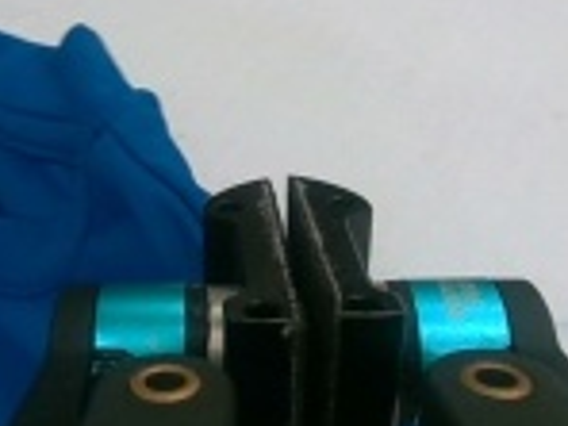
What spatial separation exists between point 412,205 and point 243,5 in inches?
5.19

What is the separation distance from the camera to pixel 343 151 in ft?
0.88

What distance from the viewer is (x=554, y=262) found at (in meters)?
0.23

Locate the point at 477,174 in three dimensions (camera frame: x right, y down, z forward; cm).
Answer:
(5.6, -1.1, 25.4)

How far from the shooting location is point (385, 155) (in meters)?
0.27

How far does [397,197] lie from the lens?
251mm

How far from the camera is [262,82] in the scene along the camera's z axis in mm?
300

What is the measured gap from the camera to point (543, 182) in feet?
0.82

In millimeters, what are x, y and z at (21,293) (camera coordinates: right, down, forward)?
(-66, 20, 204)

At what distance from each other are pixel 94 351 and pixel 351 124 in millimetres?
205

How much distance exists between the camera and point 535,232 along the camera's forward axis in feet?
0.78

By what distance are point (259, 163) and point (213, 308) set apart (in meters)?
0.19

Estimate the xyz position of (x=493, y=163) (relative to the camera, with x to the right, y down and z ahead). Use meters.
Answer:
(0.061, -0.014, 0.257)

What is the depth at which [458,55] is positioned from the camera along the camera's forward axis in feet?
0.97

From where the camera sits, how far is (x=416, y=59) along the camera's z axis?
0.30 m

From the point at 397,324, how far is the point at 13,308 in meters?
0.15

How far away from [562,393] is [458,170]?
190 mm
